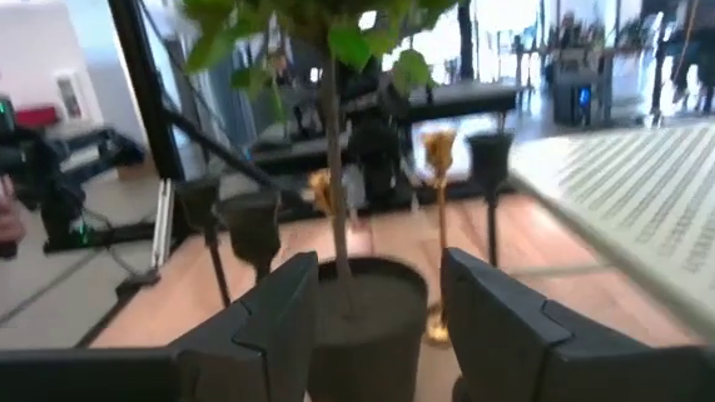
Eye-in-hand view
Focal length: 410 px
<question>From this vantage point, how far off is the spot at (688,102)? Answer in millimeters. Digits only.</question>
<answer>3739</answer>
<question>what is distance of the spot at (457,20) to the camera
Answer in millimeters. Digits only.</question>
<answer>1395</answer>
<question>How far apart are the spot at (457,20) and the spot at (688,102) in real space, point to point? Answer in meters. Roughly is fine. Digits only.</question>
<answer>3.56</answer>
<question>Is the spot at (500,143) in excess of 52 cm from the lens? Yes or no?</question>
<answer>no</answer>
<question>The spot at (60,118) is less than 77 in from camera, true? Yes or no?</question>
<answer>no</answer>
